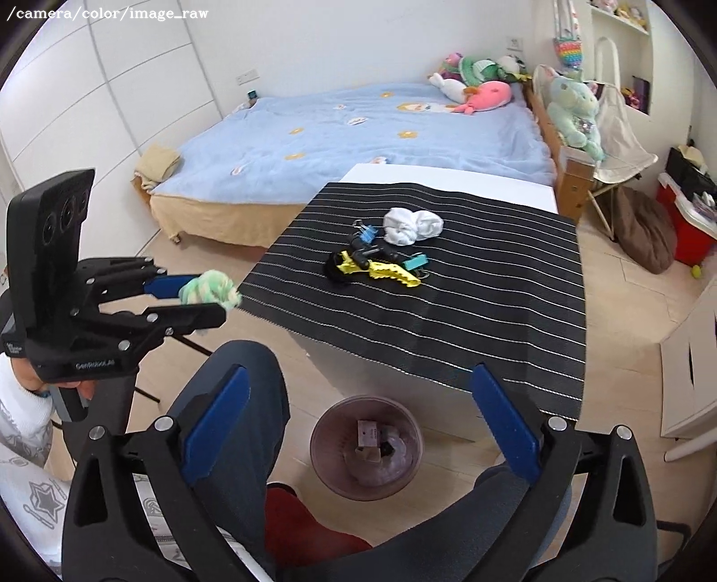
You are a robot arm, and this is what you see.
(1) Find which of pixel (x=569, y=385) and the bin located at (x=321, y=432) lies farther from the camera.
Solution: The bin located at (x=321, y=432)
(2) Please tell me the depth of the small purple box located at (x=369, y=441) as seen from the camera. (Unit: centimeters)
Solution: Approximately 56.2 centimeters
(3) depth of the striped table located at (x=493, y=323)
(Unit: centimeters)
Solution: Approximately 25.1 centimeters
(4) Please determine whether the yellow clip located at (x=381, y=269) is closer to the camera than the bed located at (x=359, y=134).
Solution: Yes
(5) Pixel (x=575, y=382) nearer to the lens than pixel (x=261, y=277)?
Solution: Yes
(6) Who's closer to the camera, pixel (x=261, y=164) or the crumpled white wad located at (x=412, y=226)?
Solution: The crumpled white wad located at (x=412, y=226)
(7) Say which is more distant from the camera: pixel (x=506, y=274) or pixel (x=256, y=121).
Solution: Pixel (x=256, y=121)
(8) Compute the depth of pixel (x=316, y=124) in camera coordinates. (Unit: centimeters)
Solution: Approximately 106.1 centimeters
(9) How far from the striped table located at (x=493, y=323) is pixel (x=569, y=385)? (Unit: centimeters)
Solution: Approximately 10.4 centimeters
